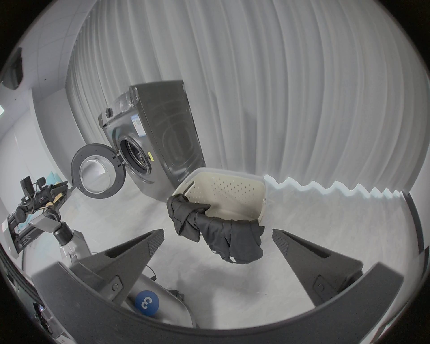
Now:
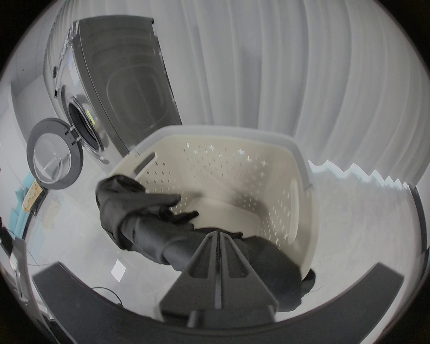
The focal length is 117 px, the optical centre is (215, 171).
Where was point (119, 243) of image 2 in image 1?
[179, 228]
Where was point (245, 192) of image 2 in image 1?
[245, 204]
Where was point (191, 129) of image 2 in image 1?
[214, 170]
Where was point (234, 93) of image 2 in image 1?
[239, 138]
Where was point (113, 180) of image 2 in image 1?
[179, 196]
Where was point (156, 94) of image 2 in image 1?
[188, 140]
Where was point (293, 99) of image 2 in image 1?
[278, 142]
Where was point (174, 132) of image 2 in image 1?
[205, 170]
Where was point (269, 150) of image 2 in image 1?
[254, 182]
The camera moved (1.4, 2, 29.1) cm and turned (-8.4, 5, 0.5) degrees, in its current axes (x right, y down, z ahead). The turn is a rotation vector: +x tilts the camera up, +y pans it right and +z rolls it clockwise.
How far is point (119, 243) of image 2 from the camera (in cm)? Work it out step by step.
Match in image 1: (179, 228)
Lens distortion: too large to triangulate
Estimated depth ≈ 16.6 cm
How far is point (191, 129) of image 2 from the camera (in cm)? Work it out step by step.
Match in image 1: (214, 170)
Lens distortion: small
Corrected for the turn = (214, 170) rotated by (8.4, -5, -0.5) degrees = (204, 153)
Disparity in y = 153 − 129 = 24 px
Pixels from centre = 153 − 171 = -18 px
Depth = (focal length × move down − pixels from centre × move ahead) ÷ disparity = (117 × 2 − (-18) × 29.1) ÷ 24 = (234 − (-523.8)) ÷ 24 = 757.8 ÷ 24 = 31.6 cm
